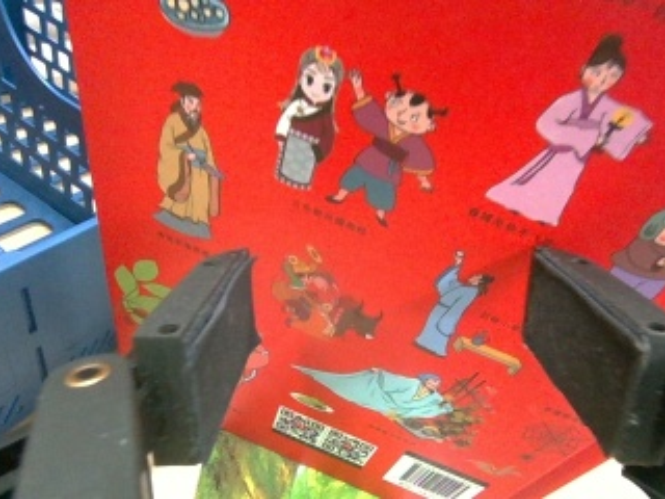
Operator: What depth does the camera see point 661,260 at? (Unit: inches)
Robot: 3.8 in from the camera.
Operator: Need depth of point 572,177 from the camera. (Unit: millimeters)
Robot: Estimated at 94 mm.
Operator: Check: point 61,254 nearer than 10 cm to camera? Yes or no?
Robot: No.
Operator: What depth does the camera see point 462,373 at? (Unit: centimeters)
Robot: The depth is 13.9 cm.
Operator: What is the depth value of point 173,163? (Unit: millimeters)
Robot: It's 124 mm away.
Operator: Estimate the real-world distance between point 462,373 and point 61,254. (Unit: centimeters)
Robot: ~14.8 cm
